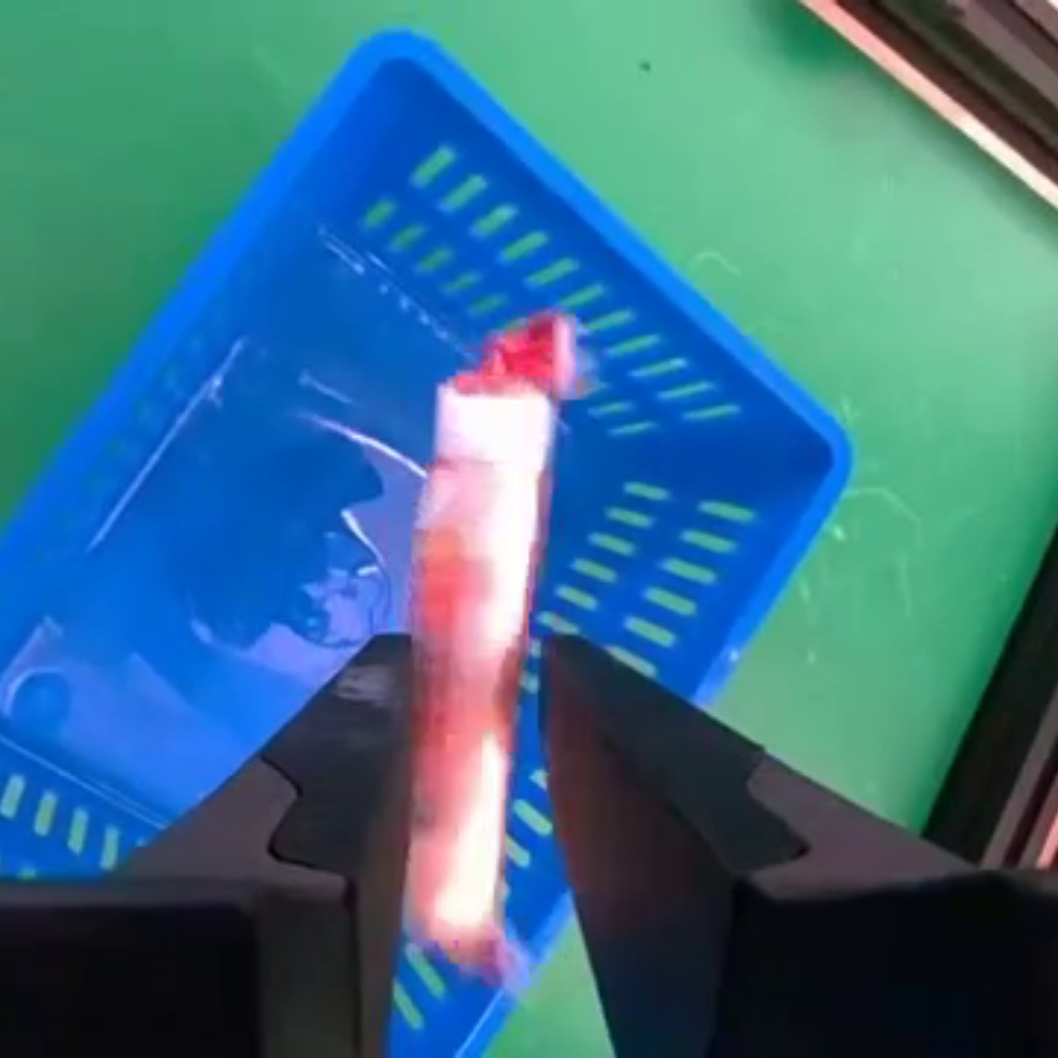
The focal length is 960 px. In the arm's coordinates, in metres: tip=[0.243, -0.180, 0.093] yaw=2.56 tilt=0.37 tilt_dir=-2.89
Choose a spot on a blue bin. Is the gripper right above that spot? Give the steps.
Blue bin: pixel (351, 559)
Where the gripper would land: (501, 692)
Gap right in the image ~ 0.003 m
Gap up in the image ~ 0.002 m
Image right, in the arm's axes = (cos(yaw), sin(yaw)) = (cos(2.56), sin(2.56)) = (-0.836, 0.549)
Image up, in the arm's axes = (-sin(yaw), cos(yaw)) = (-0.549, -0.836)
Move = gap right * image right + gap up * image up = 0.003 * (-0.836, 0.549) + 0.002 * (-0.549, -0.836) = (-0.004, 0.000) m
New position = tip + move = (0.243, -0.180) + (-0.004, 0.000) = (0.239, -0.180) m
Distance to move = sqrt((-0.004)**2 + 0.000**2) = 0.004 m
Lined up (within 0.02 m)? 0.004 < 0.02, so yes
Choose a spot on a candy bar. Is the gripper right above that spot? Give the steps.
Candy bar: pixel (474, 636)
Where the gripper would land: (501, 692)
Gap right in the image ~ -0.007 m
Gap up in the image ~ 0.009 m
Image right, in the arm's axes = (cos(yaw), sin(yaw)) = (cos(2.56), sin(2.56)) = (-0.836, 0.549)
Image up, in the arm's axes = (-sin(yaw), cos(yaw)) = (-0.549, -0.836)
Move = gap right * image right + gap up * image up = -0.007 * (-0.836, 0.549) + 0.009 * (-0.549, -0.836) = (0.001, -0.011) m
New position = tip + move = (0.243, -0.180) + (0.001, -0.011) = (0.244, -0.191) m
Distance to move = sqrt(0.001**2 + (-0.011)**2) = 0.011 m
Lined up (within 0.02 m)? 0.011 < 0.02, so yes
